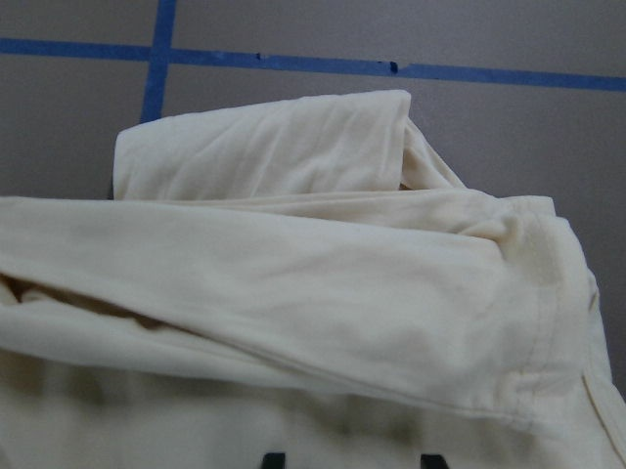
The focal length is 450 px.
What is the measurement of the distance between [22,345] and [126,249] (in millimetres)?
52

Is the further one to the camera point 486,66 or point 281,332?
point 486,66

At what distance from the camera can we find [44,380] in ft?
0.60

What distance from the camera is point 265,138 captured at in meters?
0.21

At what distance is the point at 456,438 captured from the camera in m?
0.19

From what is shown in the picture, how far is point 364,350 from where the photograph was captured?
0.582ft

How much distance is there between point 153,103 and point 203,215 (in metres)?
0.08

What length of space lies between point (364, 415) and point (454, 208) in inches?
3.88

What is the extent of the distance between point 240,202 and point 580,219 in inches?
6.70

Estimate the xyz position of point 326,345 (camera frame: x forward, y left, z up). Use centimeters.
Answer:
(17.8, -0.5, -4.4)

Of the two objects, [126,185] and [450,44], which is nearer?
[126,185]

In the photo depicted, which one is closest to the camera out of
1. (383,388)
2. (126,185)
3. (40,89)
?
(383,388)

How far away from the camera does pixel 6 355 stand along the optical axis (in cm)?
18.2

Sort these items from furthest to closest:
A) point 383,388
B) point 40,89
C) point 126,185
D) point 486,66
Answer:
point 486,66 > point 40,89 > point 126,185 > point 383,388

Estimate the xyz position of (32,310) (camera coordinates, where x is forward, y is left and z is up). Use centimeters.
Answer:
(17.6, 11.0, -3.0)

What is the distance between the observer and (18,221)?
0.625ft

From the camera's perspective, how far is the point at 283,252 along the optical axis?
188 mm

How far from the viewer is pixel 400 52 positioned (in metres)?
0.26

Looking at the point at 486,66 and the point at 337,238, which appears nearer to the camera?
the point at 337,238

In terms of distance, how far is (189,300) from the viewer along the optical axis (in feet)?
0.59

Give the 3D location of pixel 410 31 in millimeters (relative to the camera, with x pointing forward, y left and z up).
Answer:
(263, -56, 117)

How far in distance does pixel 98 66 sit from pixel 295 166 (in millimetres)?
121

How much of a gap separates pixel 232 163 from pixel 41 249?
0.09 metres
